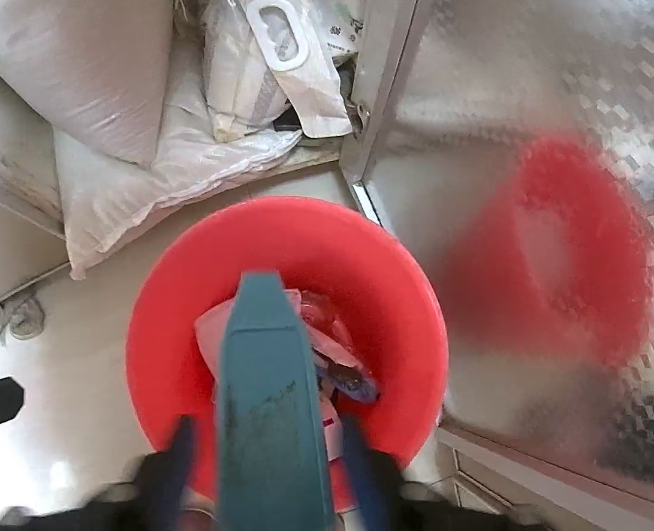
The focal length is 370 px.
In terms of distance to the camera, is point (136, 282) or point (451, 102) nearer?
point (451, 102)

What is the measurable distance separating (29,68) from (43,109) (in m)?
0.063

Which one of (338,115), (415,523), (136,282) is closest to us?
(415,523)

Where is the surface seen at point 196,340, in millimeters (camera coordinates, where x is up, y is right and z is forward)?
(-66, -117, 310)

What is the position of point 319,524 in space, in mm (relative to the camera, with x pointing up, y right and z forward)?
(-72, 0, 84)

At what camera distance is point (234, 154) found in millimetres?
366

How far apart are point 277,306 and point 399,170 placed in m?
0.236

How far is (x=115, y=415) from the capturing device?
42.8cm

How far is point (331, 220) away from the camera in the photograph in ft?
0.828

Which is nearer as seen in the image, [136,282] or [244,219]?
[244,219]

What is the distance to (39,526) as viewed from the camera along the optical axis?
0.146 feet

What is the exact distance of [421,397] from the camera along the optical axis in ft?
0.821

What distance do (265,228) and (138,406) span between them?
0.502 ft

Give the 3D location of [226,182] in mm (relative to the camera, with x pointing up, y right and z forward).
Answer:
(94, -107, 385)

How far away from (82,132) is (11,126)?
76 millimetres

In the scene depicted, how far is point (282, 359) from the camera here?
0.120m

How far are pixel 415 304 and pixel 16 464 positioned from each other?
0.677 metres

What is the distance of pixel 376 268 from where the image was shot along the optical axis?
27.6cm

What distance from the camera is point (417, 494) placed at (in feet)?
0.237

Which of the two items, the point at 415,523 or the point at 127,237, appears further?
the point at 127,237

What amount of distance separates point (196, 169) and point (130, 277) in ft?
0.726

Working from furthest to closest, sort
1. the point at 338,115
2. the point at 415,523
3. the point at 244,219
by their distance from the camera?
1. the point at 338,115
2. the point at 244,219
3. the point at 415,523

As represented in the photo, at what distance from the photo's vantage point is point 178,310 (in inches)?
10.77
